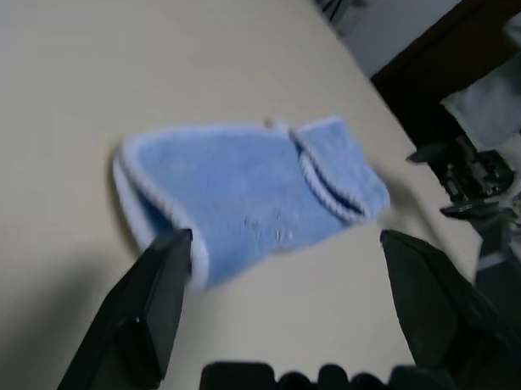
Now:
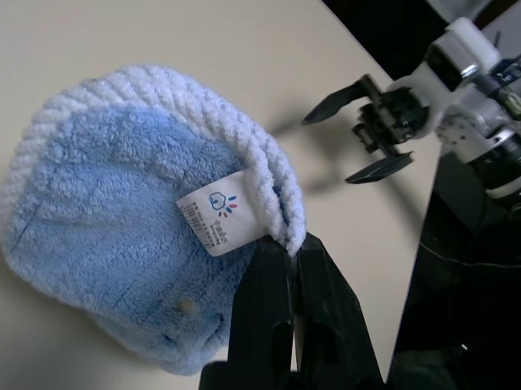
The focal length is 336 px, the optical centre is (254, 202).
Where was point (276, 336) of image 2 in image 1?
on the gripper
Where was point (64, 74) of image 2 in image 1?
[234, 66]
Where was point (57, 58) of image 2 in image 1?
[230, 55]
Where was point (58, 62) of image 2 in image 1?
[230, 57]
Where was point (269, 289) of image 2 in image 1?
on the gripper
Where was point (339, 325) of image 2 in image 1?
on the gripper
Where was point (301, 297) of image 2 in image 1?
on the gripper
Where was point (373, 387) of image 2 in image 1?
on the gripper
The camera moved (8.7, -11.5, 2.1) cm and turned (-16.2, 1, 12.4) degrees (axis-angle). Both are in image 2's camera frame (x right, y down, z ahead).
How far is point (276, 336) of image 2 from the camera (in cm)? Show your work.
In image 1: it moves with the camera, so can't triangulate
Depth ≈ 7.4 cm
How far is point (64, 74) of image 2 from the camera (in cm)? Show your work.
In image 1: (234, 66)
Lens distortion: small
With the camera's turn undone = (234, 66) rotated by (16.2, -1, -12.4) degrees = (179, -52)
Disparity in y = -52 - 74 = -126 px
Pixels from centre = -52 - 202 = -254 px
Depth = (focal length × move down - pixels from centre × move ahead) / disparity = (336 × (-11.5) - (-254) × 2.1) / (-126) = (-3864 - (-533.4)) / (-126) = -3330.6 / (-126) = 26.4 cm
